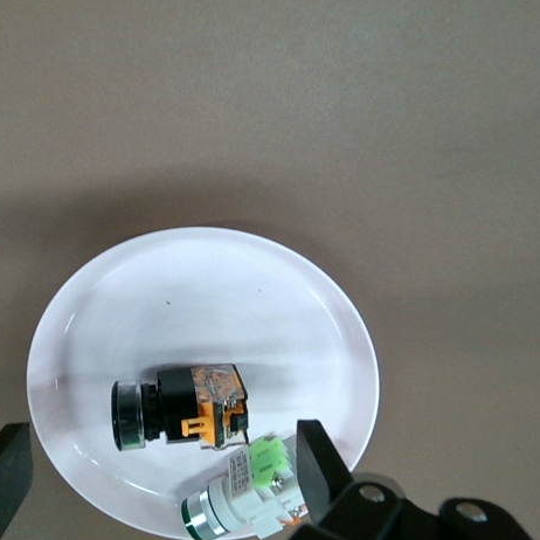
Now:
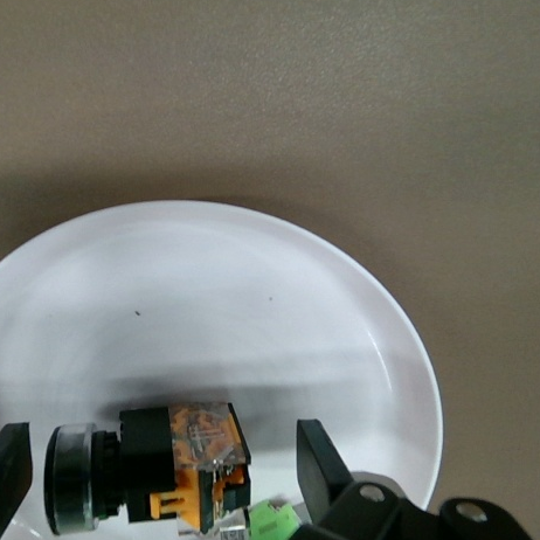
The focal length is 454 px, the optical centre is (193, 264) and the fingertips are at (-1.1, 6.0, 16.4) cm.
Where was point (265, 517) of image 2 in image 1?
[261, 447]
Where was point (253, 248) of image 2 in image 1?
[247, 256]
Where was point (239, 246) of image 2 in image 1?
[237, 255]
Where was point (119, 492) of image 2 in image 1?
[161, 420]
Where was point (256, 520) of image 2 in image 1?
[255, 449]
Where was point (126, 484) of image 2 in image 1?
[166, 412]
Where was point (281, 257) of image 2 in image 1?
[266, 262]
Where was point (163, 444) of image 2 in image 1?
[188, 389]
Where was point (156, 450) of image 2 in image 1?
[184, 392]
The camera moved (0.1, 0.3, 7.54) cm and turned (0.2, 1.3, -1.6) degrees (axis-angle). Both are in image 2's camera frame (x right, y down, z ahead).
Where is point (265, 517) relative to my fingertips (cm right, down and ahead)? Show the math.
In image 1: (261, 447)
Lens distortion: small
With the camera's turn undone = (261, 447) rotated by (-0.2, -1.3, 1.6) degrees = (245, 450)
Shift in y = 450 - 517 = -67 px
Pixels from centre = 450 - 264 = 186 px
Depth = (focal length * move down - pixels from centre * move ahead) / shift = (454 * 0.3 - 186 * 7.54) / (-67) = (136.2 - 1402.44) / (-67) = -1266.24 / (-67) = 18.9 cm
Right of the camera = (x - centre x) * depth / focal length = (265 - 193) * 18.9 / 454 = 3.0 cm
Down from the camera = (y - centre y) * depth / focal length = (517 - 264) * 18.9 / 454 = 10.5 cm
Offset = (right, down, depth) - fingertips = (3.0, 10.5, 18.9) - (-1.1, 6.0, 16.4) = (4.1, 4.5, 2.5) cm
Is that point where the fingertips would close? no
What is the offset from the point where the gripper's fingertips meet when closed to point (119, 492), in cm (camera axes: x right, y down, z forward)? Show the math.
In image 1: (161, 420)
Lens distortion: small
With the camera's turn undone = (161, 420) rotated by (-0.2, -1.3, 1.6) degrees = (146, 421)
Shift in y = 421 - 492 = -71 px
Pixels from centre = 421 - 264 = 157 px
Depth = (focal length * move down - pixels from centre * move ahead) / shift = (454 * 0.3 - 157 * 7.54) / (-71) = (136.2 - 1183.78) / (-71) = -1047.58 / (-71) = 14.8 cm
Right of the camera = (x - centre x) * depth / focal length = (119 - 193) * 14.8 / 454 = -2.4 cm
Down from the camera = (y - centre y) * depth / focal length = (492 - 264) * 14.8 / 454 = 7.4 cm
Offset = (right, down, depth) - fingertips = (-2.4, 7.4, 14.8) - (-1.1, 6.0, 16.4) = (-1.3, 1.4, -1.6) cm
Is that point where the fingertips would close? maybe
